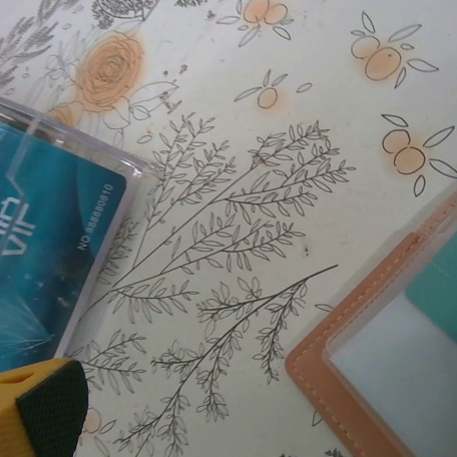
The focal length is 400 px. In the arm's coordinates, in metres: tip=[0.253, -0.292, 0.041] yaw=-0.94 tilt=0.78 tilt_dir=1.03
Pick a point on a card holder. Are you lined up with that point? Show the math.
Card holder: at (387, 434)
Where the gripper would land if lowered vertically: (313, 365)
Offset right in the picture ≈ 0.021 m
Offset up in the picture ≈ -0.019 m
Picture right, in the arm's axes = (cos(yaw), sin(yaw)) = (cos(-0.94), sin(-0.94)) = (0.590, -0.808)
Picture up, in the arm's axes = (-sin(yaw), cos(yaw)) = (0.808, 0.590)
Move = offset right * picture right + offset up * picture up = 0.021 * (0.590, -0.808) + (-0.019) * (0.808, 0.590) = (-0.003, -0.028) m
New position = tip + move = (0.253, -0.292) + (-0.003, -0.028) = (0.250, -0.320) m
Length of the move = sqrt((-0.003)^2 + (-0.028)^2) = 0.028 m
Lined up (within 0.02 m)? 0.028 >= 0.02, so no
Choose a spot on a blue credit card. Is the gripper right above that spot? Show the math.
Blue credit card: at (33, 206)
Where the gripper would land if lowered vertically: (313, 365)
Offset right in the picture ≈ -0.093 m
Offset up in the picture ≈ 0.054 m
Picture right, in the arm's axes = (cos(yaw), sin(yaw)) = (cos(-0.94), sin(-0.94)) = (0.590, -0.808)
Picture up, in the arm's axes = (-sin(yaw), cos(yaw)) = (0.808, 0.590)
Move = offset right * picture right + offset up * picture up = -0.093 * (0.590, -0.808) + 0.054 * (0.808, 0.590) = (-0.011, 0.107) m
New position = tip + move = (0.253, -0.292) + (-0.011, 0.107) = (0.242, -0.185) m
Length of the move = sqrt((-0.011)^2 + 0.107^2) = 0.108 m
Lined up (within 0.02 m)? 0.108 >= 0.02, so no
